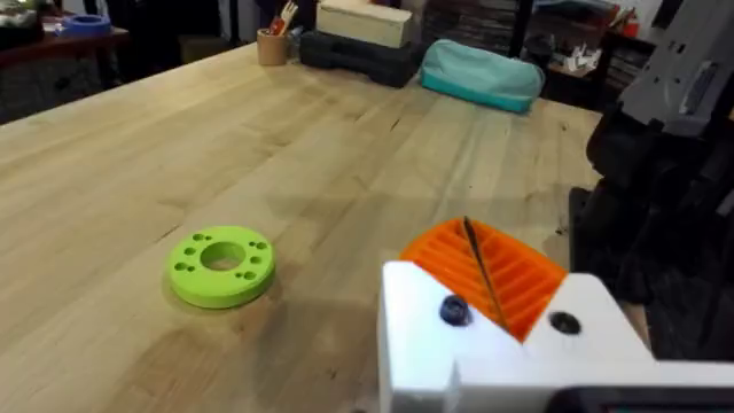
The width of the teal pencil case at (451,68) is 0.10 metres.
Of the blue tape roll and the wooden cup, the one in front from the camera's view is the wooden cup.
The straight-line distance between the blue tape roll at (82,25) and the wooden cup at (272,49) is 0.76 metres.
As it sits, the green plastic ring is 0.02 metres tall.
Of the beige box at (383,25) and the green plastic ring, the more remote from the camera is the beige box.
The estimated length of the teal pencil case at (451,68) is 0.23 metres.
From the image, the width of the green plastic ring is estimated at 0.09 metres.
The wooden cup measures 0.06 metres across.
